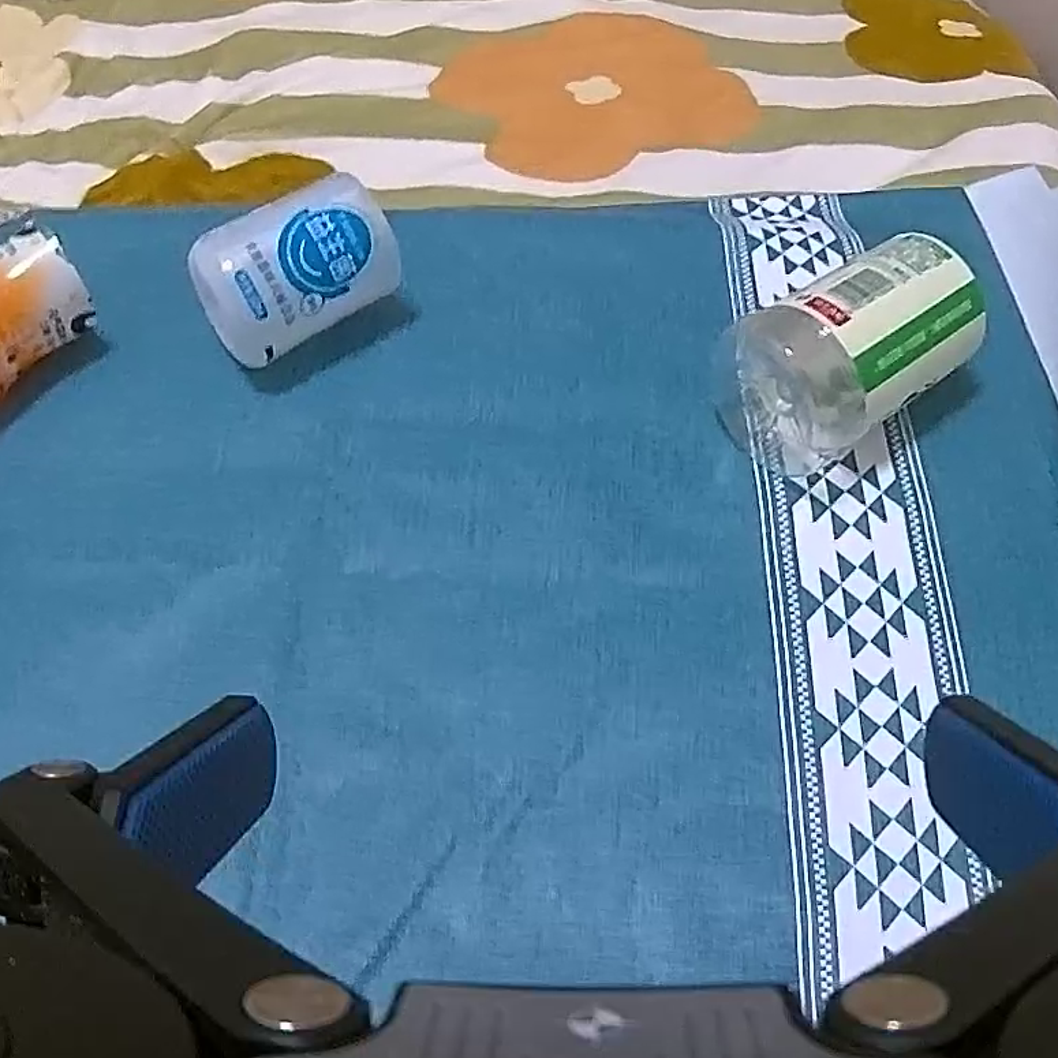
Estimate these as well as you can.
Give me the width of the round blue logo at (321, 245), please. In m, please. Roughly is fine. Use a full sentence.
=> The round blue logo at (321, 245) is approximately 0.04 m in width.
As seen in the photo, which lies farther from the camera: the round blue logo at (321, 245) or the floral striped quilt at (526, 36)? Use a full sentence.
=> Of the pair the round blue logo at (321, 245) and the floral striped quilt at (526, 36), the one farther out is the floral striped quilt.
